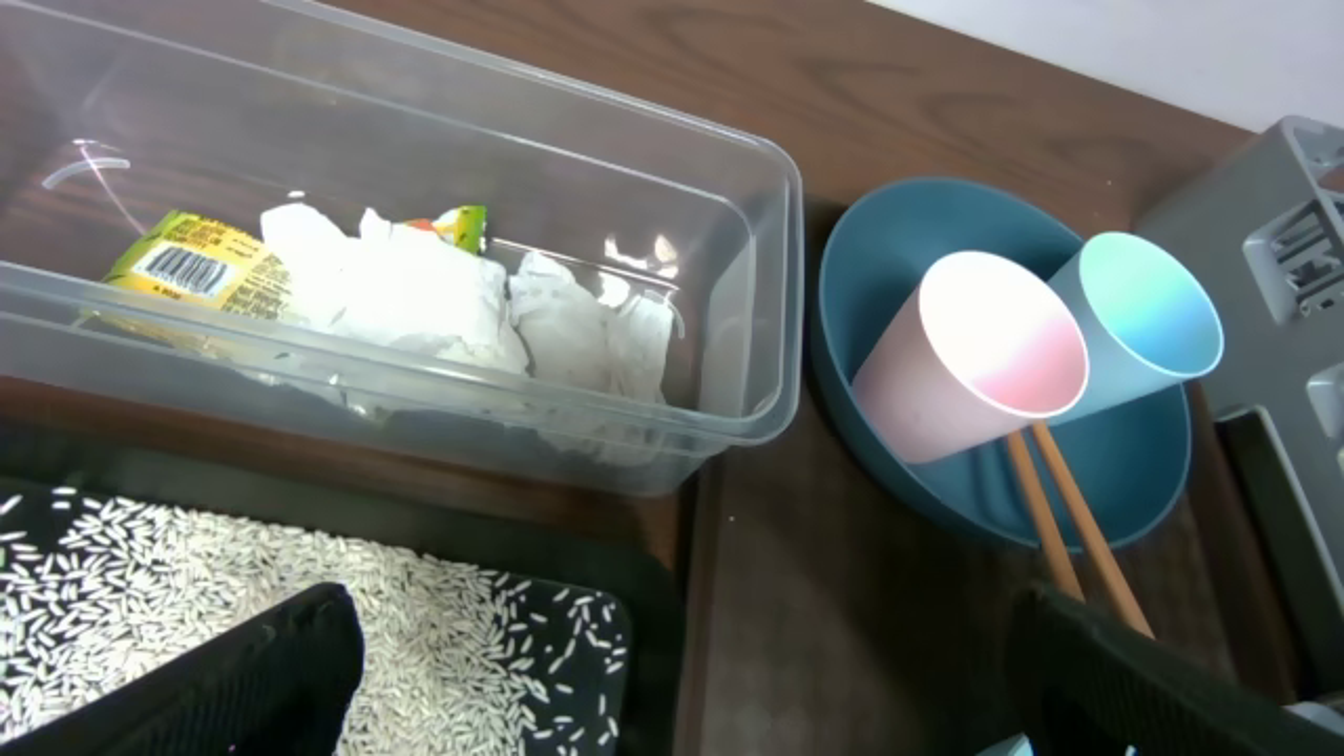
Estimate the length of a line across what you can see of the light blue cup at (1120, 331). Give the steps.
Actual span ≈ 7.4 cm
Edges: (1089, 240), (1143, 395)
Span in pixels = √((1143 − 1089)² + (395 − 240)²) = 164 px
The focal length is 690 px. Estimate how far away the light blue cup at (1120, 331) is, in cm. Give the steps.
Depth = focal length × actual span / span in pixels = 690 × 7.4 / 164 = 31.1 cm
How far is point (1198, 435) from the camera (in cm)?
39.3
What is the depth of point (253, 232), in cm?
29.7
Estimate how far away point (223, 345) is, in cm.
18.7
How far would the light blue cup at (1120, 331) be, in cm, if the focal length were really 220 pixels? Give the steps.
Depth = focal length × actual span / span in pixels = 220 × 7.4 / 164 = 9.9 cm
